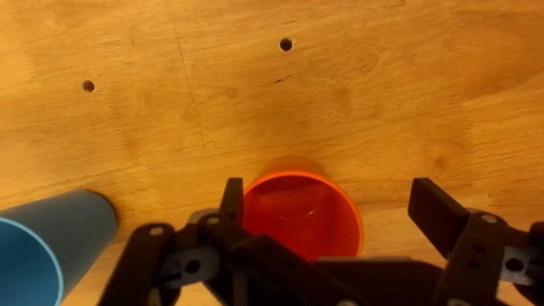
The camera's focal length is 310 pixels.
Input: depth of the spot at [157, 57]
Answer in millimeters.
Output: 244 millimeters
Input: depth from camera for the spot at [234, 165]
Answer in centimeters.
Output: 25.7 centimeters
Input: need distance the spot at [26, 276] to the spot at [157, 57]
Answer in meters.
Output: 0.194 meters
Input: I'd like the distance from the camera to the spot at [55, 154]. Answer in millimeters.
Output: 265 millimeters
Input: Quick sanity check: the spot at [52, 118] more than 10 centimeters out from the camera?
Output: yes
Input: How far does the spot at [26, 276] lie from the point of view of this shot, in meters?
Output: 0.237 meters
